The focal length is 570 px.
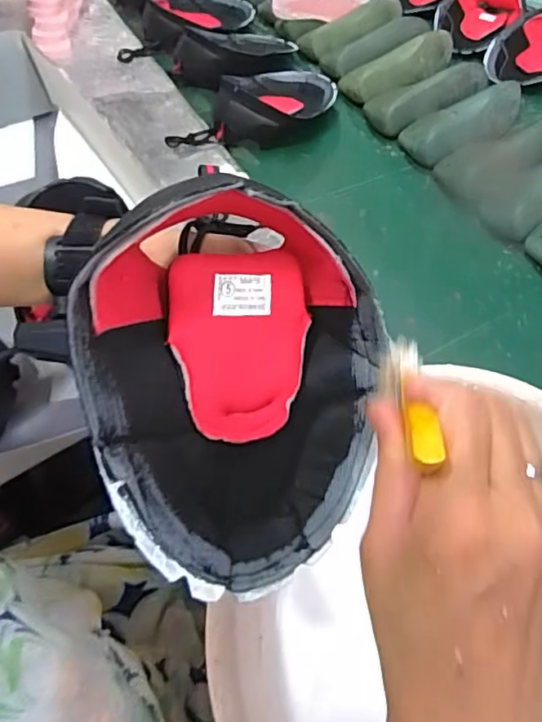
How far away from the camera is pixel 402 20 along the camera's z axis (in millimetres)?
971

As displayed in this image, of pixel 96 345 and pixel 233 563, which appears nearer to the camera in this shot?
pixel 96 345

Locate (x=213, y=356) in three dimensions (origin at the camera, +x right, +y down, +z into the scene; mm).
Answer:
(-30, -8, 356)

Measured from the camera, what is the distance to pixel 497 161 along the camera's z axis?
785mm

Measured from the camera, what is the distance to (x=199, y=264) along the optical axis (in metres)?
0.350

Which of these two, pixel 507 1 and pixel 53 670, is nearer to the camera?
pixel 53 670

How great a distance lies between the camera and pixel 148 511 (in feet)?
1.065

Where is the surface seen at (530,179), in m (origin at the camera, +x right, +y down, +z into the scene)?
(0.382, -0.267, 0.749)

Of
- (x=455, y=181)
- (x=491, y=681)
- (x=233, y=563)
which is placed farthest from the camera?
(x=455, y=181)

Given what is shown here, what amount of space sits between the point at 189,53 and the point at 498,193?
607mm

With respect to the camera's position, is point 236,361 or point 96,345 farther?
point 236,361

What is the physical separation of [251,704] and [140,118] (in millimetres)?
871

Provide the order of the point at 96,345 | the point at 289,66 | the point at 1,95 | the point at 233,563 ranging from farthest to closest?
the point at 289,66
the point at 1,95
the point at 233,563
the point at 96,345

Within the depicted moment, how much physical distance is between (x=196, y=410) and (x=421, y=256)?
0.515 m

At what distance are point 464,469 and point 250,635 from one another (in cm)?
28.2

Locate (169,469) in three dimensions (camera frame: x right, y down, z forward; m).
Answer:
(-0.048, 0.051, 0.341)

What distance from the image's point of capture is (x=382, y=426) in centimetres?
25.8

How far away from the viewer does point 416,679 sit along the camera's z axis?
218mm

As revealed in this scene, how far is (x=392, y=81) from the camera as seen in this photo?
0.904 metres

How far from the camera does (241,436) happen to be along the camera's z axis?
1.201 ft

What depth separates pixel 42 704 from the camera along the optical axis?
304 mm

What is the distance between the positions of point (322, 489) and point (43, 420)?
373 mm

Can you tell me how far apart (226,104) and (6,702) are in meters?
0.789
